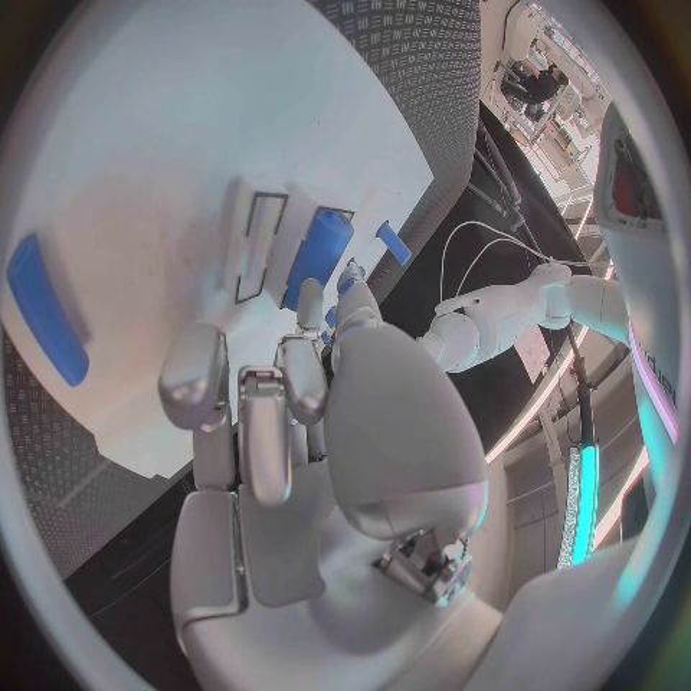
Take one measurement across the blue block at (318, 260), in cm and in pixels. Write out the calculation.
Physical span ≈ 2.5 cm
Edges: (298, 251), (335, 268)
Apparent span = √((335 − 298)² + (268 − 251)²) = 41 px
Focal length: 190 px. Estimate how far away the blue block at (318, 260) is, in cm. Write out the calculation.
Distance = focal length × physical span / apparent span = 190 × 2.5 / 41 = 11.6 cm
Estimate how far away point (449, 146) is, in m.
0.185
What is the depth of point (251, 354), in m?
0.187
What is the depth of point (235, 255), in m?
0.084
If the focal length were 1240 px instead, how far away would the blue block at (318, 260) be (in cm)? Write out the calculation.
Distance = focal length × physical span / apparent span = 1240 × 2.5 / 41 = 75.6 cm
